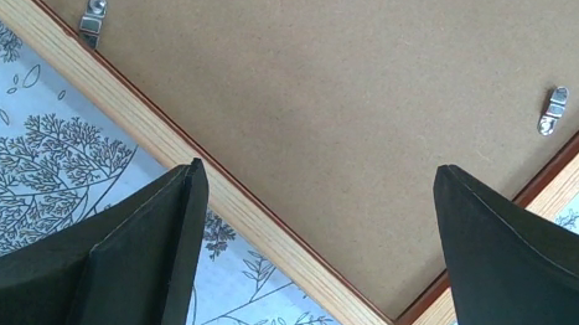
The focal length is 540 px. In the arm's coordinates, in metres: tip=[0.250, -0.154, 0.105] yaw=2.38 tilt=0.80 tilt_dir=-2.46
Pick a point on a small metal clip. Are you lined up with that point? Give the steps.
Small metal clip: pixel (557, 98)
Spot straight below the gripper: (297, 131)
Error right in the picture ≈ 0.120 m
Error up in the picture ≈ 0.015 m
Picture right, in the arm's axes = (cos(yaw), sin(yaw)) = (cos(2.38), sin(2.38)) = (-0.724, 0.690)
Picture up, in the arm's axes = (-sin(yaw), cos(yaw)) = (-0.690, -0.724)
Move = error right · picture right + error up · picture up = 0.120 · (-0.724, 0.690) + 0.015 · (-0.690, -0.724) = (-0.097, 0.072) m
New position = tip + move = (0.250, -0.154) + (-0.097, 0.072) = (0.153, -0.082) m
Length of the move = √((-0.097)² + 0.072²) = 0.121 m
Lined up (within 0.02 m)? 0.121 ≥ 0.02, so no
